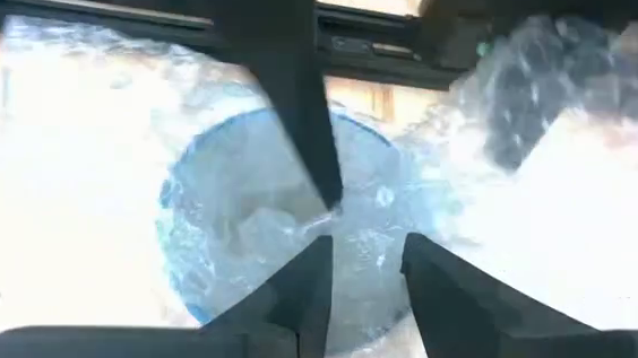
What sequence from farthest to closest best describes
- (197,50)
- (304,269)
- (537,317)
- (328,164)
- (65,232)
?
(197,50) → (65,232) → (328,164) → (304,269) → (537,317)

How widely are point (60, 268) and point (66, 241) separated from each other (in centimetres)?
1.5

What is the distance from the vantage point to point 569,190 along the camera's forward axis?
269 mm

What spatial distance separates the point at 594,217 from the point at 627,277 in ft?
0.148

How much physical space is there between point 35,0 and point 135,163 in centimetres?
15.7

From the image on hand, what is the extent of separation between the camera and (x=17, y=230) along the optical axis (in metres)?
0.198

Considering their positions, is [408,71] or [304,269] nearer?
[304,269]

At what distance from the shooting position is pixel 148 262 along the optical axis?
199 mm

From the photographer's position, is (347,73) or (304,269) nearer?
(304,269)

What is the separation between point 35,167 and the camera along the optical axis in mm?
219

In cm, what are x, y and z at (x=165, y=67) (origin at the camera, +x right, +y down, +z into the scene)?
(-11.2, -8.2, 27.3)

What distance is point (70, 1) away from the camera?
0.283 metres

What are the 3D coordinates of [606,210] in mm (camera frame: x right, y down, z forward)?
(218, 24, 266)

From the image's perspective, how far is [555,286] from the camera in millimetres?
227

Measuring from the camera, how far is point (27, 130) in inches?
9.11

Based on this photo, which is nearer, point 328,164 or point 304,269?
point 304,269

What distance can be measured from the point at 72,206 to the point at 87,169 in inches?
0.96

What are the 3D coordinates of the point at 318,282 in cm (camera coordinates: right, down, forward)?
(0.0, 2.2, 7.7)

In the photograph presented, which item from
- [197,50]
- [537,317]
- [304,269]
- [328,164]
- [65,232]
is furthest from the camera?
[197,50]

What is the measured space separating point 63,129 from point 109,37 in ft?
0.283

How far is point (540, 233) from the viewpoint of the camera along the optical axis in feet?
0.804

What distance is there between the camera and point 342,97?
0.290 meters

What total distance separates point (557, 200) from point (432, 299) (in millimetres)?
234
